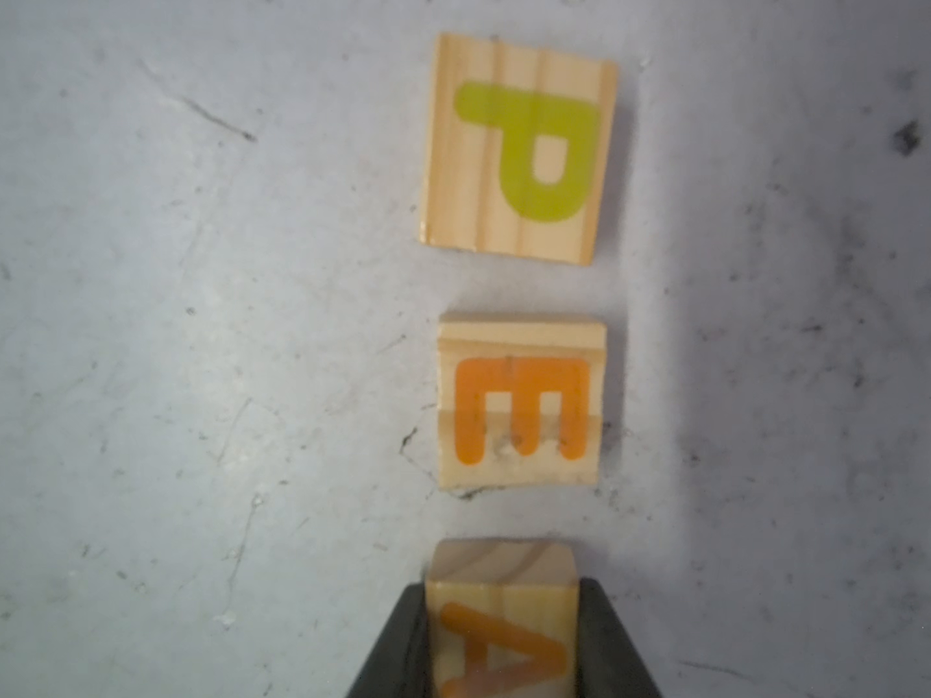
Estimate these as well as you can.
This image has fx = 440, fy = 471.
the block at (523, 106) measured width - 3 centimetres.
